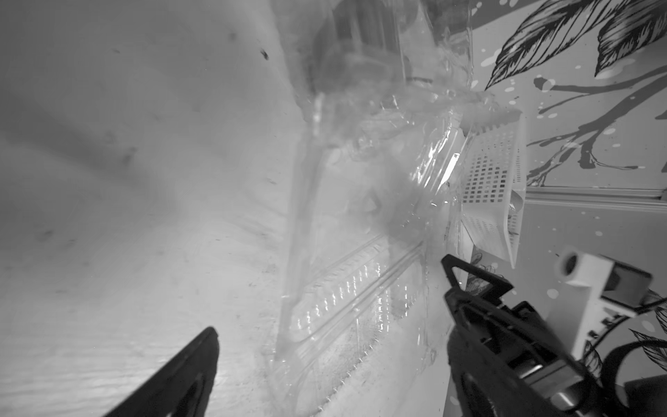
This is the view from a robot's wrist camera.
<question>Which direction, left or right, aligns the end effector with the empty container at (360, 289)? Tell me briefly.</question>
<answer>It's right for the empty container at (360, 289).</answer>
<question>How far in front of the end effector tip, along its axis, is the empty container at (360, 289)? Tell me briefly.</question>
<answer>Around 15.1 cm to go.</answer>
